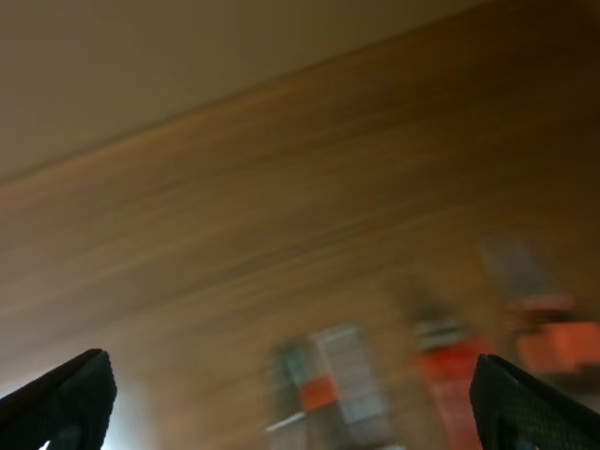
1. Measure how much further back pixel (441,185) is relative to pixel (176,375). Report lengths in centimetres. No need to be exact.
About 6 cm
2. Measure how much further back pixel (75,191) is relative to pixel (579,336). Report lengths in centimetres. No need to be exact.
About 11 cm
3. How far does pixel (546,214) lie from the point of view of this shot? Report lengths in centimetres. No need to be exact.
About 42 cm
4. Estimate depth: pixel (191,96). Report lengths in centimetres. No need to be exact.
About 50 cm
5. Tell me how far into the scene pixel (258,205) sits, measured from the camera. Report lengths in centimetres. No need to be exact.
About 46 cm
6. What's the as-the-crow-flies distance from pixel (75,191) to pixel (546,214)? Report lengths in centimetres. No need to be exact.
About 53 cm
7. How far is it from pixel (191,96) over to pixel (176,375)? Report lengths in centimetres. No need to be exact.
About 32 cm
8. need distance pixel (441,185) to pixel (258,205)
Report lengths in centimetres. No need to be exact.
About 20 cm
